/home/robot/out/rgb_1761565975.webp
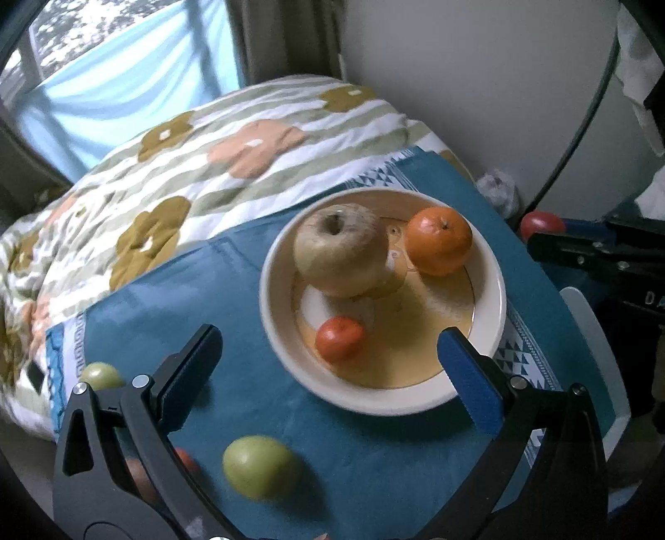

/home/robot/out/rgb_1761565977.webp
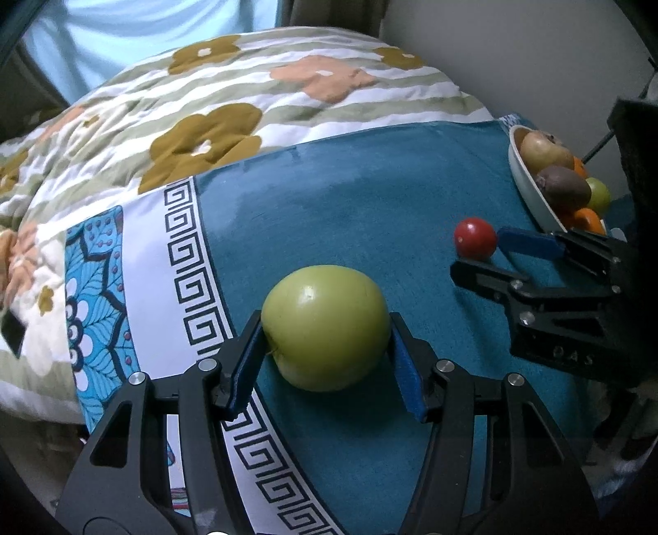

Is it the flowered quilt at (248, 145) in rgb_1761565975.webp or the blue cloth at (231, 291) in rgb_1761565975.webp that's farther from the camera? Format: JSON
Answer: {"estimate": "flowered quilt"}
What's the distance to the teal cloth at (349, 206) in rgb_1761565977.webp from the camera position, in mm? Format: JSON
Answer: {"estimate_mm": 167}
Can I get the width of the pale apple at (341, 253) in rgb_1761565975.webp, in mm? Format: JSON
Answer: {"estimate_mm": 69}
